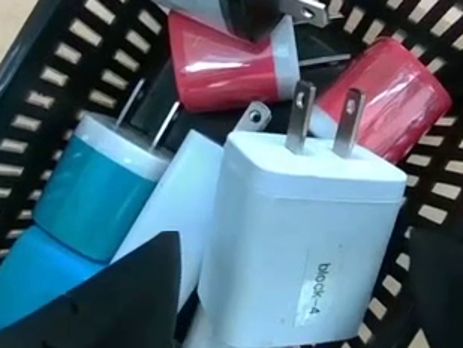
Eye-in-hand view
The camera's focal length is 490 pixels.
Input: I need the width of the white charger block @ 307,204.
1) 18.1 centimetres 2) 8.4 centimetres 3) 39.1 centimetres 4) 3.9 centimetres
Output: 4
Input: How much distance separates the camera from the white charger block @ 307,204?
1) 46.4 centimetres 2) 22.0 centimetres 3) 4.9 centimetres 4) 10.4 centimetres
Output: 4
